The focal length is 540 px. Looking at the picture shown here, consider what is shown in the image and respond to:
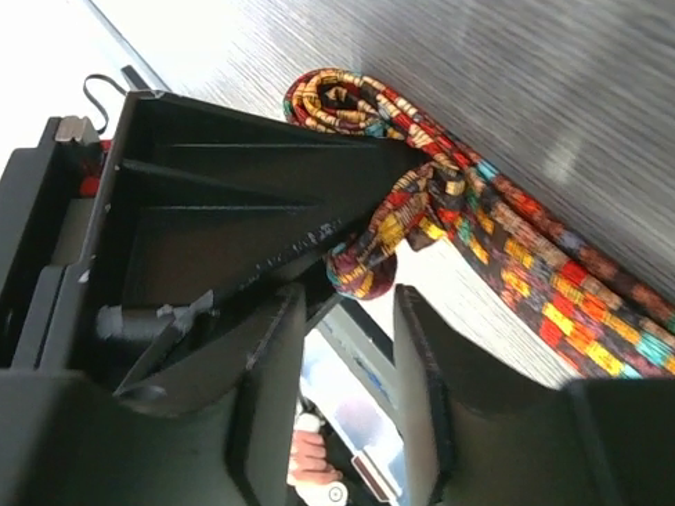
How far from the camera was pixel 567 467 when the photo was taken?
0.03 metres

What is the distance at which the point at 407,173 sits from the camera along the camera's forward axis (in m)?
0.14

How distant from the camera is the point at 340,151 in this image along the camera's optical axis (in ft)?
0.47

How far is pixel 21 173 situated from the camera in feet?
0.41

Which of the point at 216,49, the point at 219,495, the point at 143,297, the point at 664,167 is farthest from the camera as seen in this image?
the point at 216,49

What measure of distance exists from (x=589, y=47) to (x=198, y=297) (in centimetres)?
9.3

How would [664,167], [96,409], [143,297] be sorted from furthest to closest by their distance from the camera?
1. [143,297]
2. [664,167]
3. [96,409]

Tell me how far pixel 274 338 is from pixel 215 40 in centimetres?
22.1

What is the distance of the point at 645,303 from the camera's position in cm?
11.4

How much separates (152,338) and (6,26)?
72.9 cm

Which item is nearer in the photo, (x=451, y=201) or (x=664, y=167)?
(x=664, y=167)

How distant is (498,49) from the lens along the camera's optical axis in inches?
4.48

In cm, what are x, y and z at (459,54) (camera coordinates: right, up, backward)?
(2.9, 4.7, -12.5)

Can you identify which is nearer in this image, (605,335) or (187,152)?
(605,335)

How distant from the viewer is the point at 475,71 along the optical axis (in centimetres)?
12.4

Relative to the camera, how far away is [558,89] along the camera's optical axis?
0.350 feet

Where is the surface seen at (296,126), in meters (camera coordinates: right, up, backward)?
(-0.011, 0.034, -0.145)

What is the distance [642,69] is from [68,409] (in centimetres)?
9.7

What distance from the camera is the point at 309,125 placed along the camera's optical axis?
0.15 metres

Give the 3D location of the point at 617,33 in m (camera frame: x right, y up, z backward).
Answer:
(0.048, 0.037, -0.089)

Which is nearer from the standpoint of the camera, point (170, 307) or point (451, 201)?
point (170, 307)

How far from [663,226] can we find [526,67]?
0.139ft

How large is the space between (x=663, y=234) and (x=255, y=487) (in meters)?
0.09
